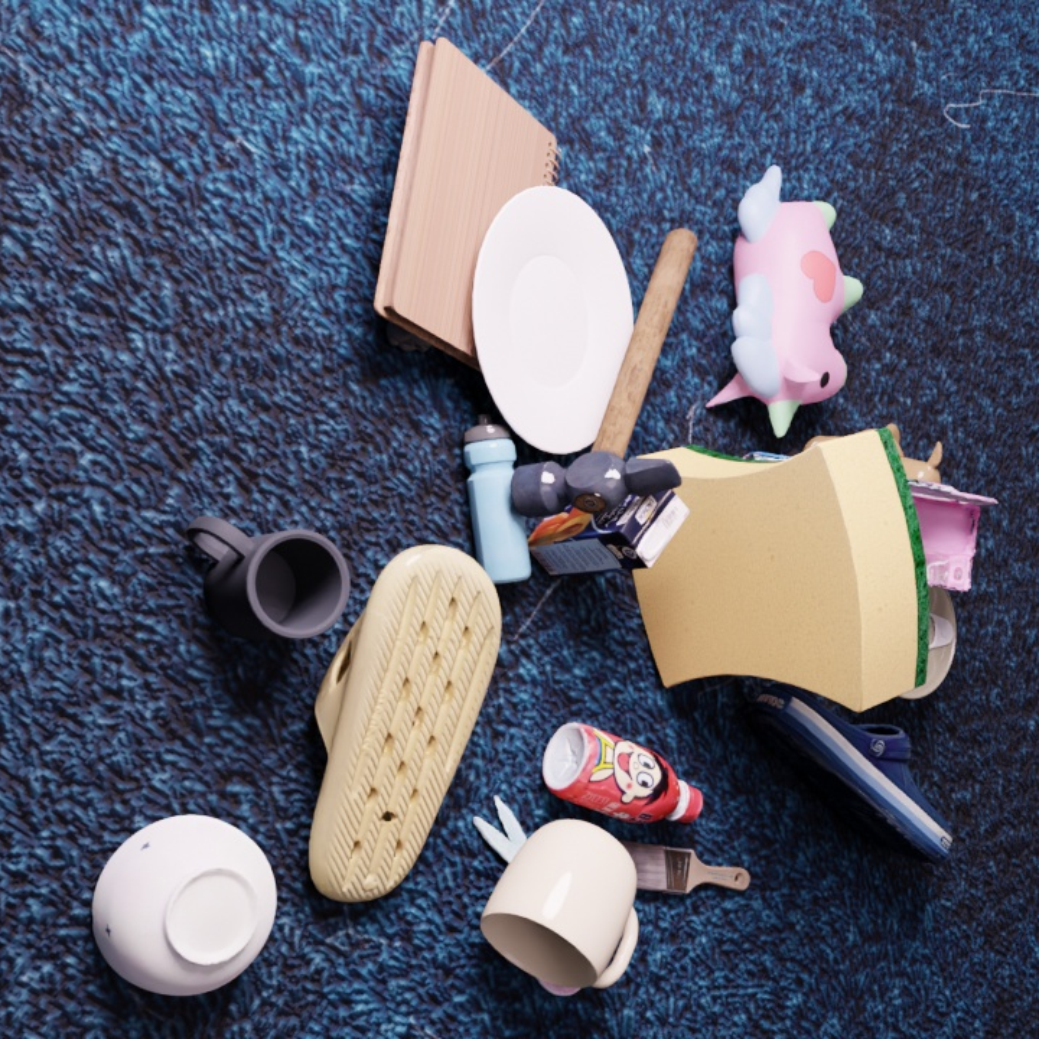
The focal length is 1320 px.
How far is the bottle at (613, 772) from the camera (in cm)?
105.9
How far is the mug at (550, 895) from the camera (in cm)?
98.4
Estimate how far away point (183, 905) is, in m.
0.812
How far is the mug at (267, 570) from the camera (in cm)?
87.7
